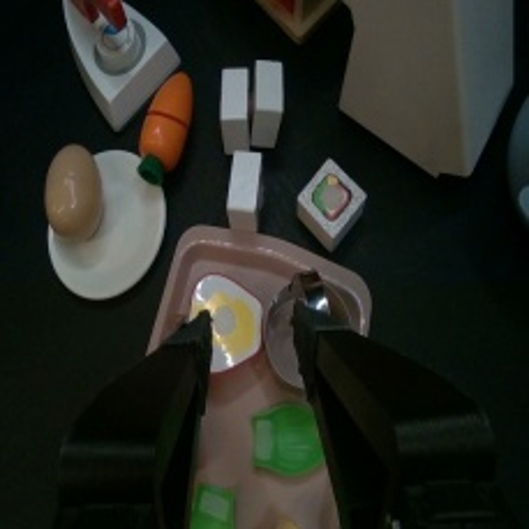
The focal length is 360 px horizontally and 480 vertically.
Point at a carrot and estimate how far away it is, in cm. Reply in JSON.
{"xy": [165, 123], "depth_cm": 26.0}
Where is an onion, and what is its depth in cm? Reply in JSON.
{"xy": [77, 192], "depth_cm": 24.4}
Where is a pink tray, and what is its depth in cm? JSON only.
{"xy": [188, 299], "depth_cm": 26.2}
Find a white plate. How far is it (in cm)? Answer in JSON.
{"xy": [112, 262], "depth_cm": 26.9}
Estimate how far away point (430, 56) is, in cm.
20.8
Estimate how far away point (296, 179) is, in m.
0.276
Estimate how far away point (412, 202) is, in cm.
26.3
